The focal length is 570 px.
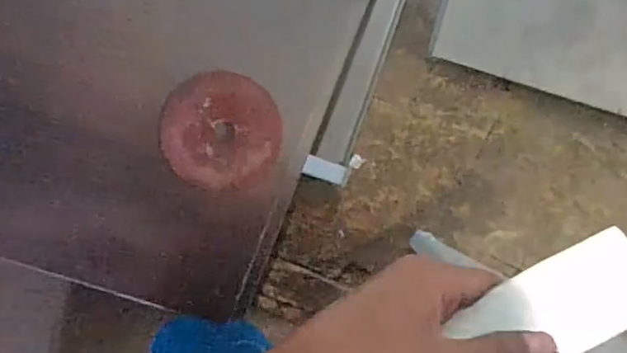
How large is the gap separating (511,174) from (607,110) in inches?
4.39

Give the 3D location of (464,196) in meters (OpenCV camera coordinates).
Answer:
(0.139, 0.019, 0.522)

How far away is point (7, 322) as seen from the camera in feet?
4.242

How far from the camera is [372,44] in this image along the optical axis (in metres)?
0.496

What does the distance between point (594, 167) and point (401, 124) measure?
0.639ft

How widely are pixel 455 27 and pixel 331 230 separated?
0.212m

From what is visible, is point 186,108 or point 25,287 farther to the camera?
point 25,287

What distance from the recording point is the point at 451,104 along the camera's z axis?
1.685ft

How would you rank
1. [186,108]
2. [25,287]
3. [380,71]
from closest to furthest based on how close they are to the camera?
[186,108] → [380,71] → [25,287]

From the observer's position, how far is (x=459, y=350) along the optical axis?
241mm

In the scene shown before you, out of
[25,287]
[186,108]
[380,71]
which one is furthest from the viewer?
[25,287]

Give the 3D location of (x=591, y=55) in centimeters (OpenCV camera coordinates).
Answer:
(26.1, -11.4, 53.3)

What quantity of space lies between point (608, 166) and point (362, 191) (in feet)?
0.788

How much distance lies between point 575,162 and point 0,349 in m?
1.275

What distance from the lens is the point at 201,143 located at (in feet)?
1.423

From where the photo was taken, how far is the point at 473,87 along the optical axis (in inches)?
20.29

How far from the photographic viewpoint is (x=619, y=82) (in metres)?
0.538

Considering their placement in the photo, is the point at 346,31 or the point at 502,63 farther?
the point at 502,63

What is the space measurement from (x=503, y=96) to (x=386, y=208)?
149 mm

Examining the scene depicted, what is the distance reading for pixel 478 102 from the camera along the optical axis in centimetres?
51.6

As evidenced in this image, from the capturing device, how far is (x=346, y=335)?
0.784ft

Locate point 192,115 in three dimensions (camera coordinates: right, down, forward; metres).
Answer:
(-0.092, -0.047, 0.430)

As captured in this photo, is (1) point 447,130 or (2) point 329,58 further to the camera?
(1) point 447,130
